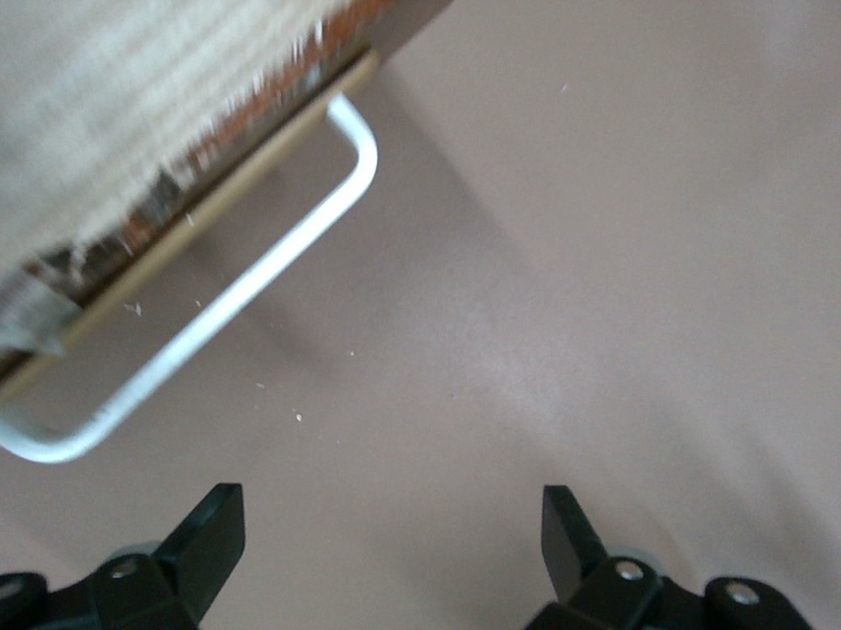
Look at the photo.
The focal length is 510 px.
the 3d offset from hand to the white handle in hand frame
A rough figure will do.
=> 123 millimetres to the left, 22 millimetres up and 8 millimetres forward in the gripper frame.
